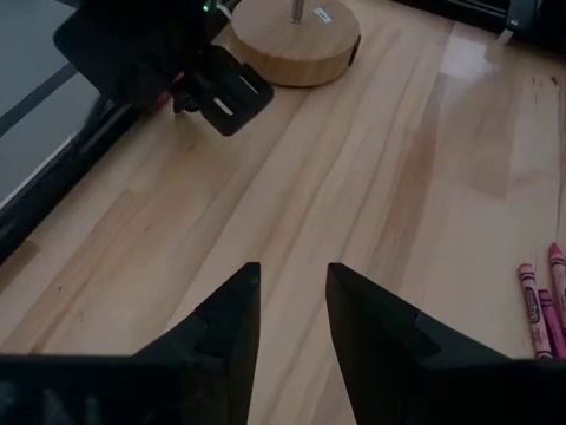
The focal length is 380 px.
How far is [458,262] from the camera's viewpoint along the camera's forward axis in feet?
1.034

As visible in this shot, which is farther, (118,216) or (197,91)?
(118,216)

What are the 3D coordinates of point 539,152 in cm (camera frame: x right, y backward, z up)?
(25.6, -39.3, 5.9)

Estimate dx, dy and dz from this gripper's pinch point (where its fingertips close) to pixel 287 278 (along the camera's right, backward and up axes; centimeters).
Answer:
(-0.1, -18.1, -3.0)

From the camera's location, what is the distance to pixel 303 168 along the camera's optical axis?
350 millimetres

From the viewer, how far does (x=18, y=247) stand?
10.97 inches

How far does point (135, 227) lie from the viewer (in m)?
0.299

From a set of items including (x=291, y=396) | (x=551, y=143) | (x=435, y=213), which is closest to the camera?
(x=291, y=396)

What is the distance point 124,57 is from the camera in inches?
8.98

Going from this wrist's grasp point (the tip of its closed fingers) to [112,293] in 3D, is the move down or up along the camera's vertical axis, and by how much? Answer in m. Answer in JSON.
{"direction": "down", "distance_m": 0.039}

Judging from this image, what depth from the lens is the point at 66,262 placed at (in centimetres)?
27.7

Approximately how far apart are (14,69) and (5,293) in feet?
6.135

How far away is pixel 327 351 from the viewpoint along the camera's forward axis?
266 millimetres

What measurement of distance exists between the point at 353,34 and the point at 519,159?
0.691ft

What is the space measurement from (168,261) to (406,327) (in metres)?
0.245

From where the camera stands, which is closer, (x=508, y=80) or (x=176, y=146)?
(x=176, y=146)

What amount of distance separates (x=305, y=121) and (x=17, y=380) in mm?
369

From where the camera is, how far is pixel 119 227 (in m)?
0.298

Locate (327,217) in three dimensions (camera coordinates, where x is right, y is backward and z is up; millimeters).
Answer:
(37, -324, -5)

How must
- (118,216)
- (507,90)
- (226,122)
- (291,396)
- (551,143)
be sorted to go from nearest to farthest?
(291,396)
(226,122)
(118,216)
(551,143)
(507,90)

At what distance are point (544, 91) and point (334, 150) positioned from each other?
272mm

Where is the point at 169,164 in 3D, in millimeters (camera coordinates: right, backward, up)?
(-102, -336, 43)

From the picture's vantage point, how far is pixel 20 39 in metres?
1.754

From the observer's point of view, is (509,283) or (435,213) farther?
(435,213)

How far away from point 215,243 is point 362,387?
0.751ft

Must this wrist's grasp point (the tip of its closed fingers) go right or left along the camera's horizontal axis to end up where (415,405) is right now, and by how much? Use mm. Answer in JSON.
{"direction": "right", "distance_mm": 17}

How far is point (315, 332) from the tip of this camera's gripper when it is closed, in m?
0.176
